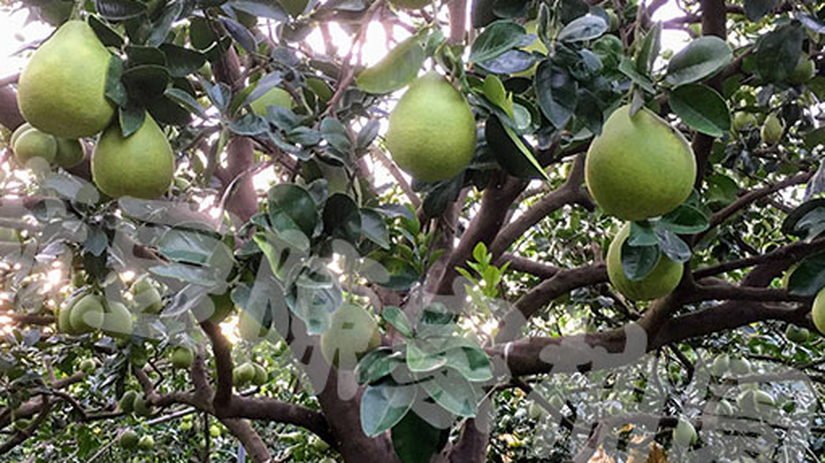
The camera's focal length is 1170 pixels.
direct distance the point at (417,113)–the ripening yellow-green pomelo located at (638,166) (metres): 0.31
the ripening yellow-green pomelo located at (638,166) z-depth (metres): 1.53
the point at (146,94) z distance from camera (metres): 1.54
